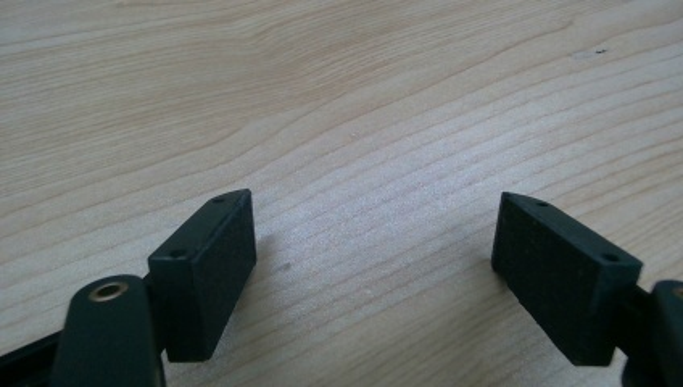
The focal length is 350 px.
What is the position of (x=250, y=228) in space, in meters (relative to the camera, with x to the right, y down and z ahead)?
(-0.023, 0.009, 0.088)

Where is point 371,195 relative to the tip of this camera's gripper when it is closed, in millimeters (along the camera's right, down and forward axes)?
(1, -7, 7)

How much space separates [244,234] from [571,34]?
17.0cm

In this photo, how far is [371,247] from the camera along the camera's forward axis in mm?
112

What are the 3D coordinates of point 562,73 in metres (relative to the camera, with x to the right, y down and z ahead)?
(0.094, -0.051, 0.147)

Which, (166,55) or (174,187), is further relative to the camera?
(166,55)

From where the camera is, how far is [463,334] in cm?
10.1

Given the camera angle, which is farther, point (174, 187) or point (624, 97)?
point (624, 97)

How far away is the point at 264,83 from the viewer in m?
0.143

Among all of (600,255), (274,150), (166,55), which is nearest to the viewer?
(600,255)

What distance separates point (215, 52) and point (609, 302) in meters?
0.158

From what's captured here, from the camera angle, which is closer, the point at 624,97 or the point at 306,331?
the point at 306,331

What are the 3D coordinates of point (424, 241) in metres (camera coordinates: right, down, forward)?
(0.027, 0.015, 0.113)

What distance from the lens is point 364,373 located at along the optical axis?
96mm

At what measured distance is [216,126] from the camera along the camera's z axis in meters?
0.132

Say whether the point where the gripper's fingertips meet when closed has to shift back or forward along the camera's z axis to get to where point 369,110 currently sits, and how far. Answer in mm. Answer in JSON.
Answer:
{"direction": "forward", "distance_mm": 23}

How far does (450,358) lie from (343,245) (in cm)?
4.4

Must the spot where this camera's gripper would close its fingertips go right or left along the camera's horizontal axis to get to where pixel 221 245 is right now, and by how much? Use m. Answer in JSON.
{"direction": "left", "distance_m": 0.033}

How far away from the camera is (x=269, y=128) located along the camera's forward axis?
0.434ft

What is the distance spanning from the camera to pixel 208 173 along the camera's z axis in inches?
4.84

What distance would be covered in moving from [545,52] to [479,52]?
3.0 cm

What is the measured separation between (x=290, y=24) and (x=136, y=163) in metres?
0.090

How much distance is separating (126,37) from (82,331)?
150 millimetres

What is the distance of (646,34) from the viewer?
15.9 cm

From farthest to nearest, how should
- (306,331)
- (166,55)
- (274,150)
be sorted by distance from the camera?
(166,55) → (274,150) → (306,331)

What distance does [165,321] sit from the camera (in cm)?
6.1

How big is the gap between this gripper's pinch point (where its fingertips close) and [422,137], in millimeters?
39
